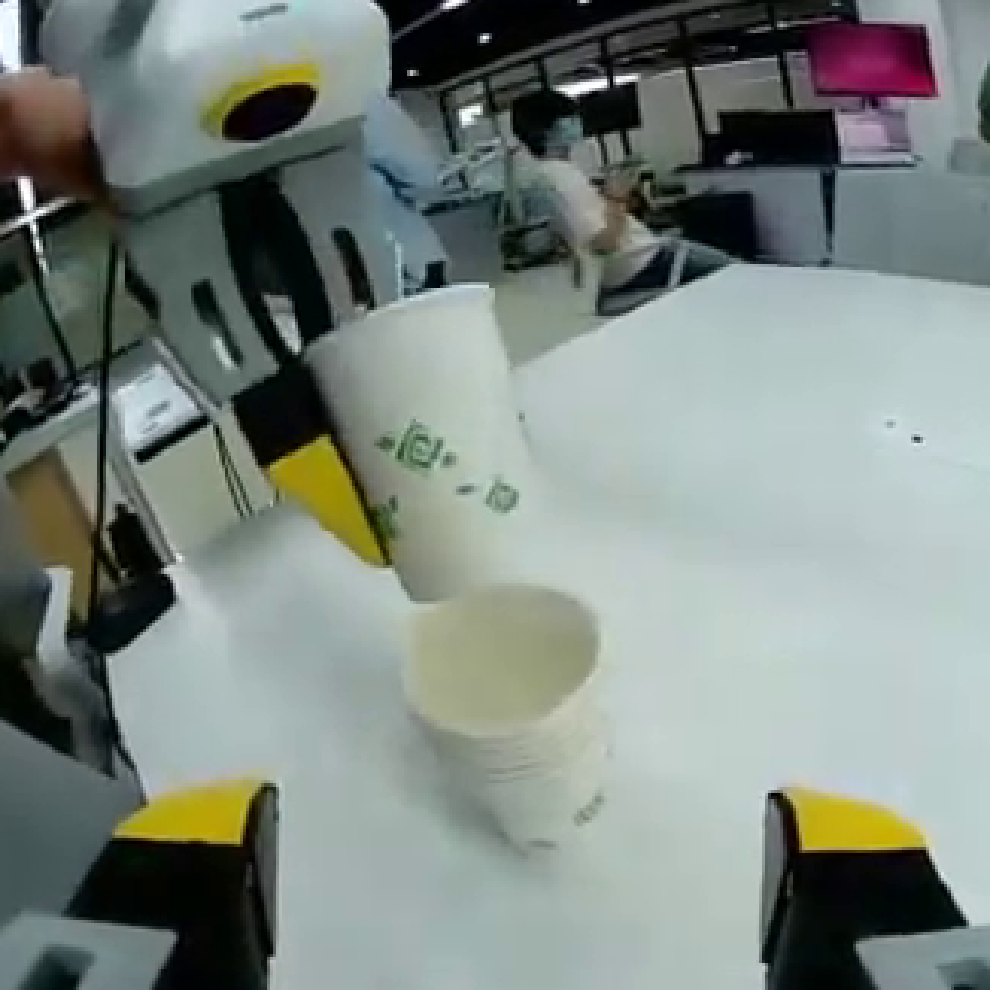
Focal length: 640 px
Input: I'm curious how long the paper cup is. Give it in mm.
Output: Looks like 86 millimeters.
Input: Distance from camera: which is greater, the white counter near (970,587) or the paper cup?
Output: The white counter is further.
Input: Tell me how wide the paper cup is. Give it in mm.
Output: 51 millimeters, roughly.
